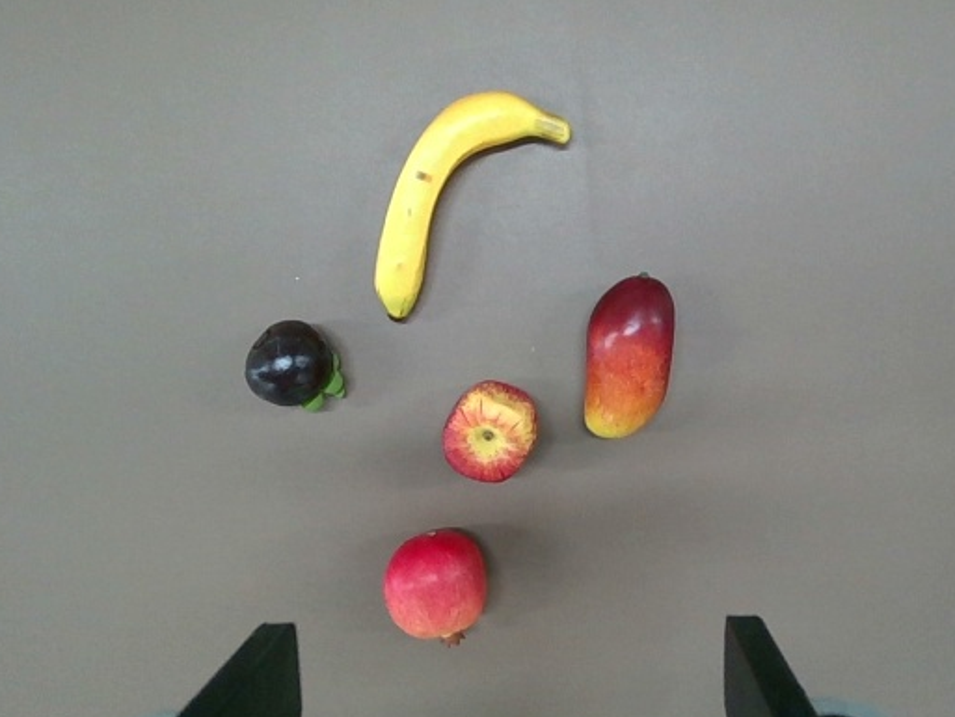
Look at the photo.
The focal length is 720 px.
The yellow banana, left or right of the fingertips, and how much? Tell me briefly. About 8.3 cm to the left.
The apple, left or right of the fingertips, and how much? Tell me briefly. About 4.1 cm to the left.
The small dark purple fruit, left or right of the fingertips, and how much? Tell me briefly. About 18.2 cm to the left.
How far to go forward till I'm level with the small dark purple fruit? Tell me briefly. About 34.8 cm.
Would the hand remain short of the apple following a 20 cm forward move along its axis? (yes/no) yes
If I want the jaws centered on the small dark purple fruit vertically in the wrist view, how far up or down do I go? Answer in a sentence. The small dark purple fruit is 3.0 cm up.
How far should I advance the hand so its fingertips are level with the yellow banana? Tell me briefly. 36.4 cm from the fingertips.
